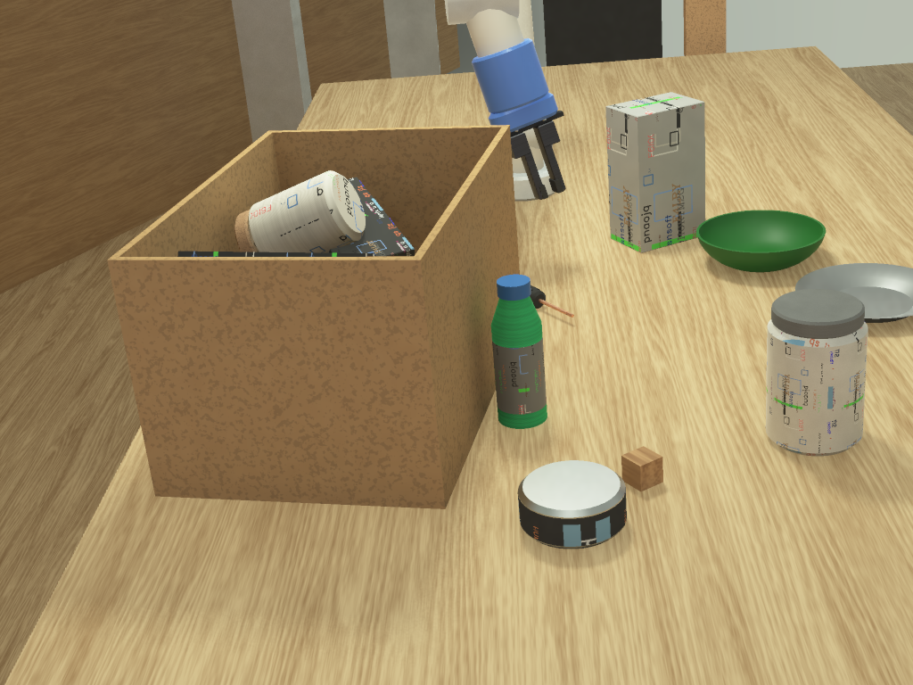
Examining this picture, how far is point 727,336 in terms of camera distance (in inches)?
53.11

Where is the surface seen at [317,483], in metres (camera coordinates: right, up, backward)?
(-0.116, -0.118, -1.103)

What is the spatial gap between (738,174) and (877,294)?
47.3 centimetres

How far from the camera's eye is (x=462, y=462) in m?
1.144

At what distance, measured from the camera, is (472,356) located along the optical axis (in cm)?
117.7

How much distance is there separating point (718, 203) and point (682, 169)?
0.175 metres

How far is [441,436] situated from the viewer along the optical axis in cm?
107.0

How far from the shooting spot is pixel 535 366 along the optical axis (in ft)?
3.879

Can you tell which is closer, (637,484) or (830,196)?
(637,484)

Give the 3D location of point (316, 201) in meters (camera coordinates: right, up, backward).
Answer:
(-0.128, 0.130, -1.208)

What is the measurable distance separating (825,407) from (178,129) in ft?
12.804

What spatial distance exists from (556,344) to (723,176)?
58.9cm

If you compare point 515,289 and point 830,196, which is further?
point 830,196

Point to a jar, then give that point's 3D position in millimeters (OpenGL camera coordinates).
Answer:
(816, 372), at (294, -24, -1077)

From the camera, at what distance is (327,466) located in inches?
43.04

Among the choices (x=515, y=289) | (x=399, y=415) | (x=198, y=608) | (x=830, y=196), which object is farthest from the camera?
(x=830, y=196)

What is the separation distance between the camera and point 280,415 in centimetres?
108.2

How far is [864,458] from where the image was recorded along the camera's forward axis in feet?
3.623
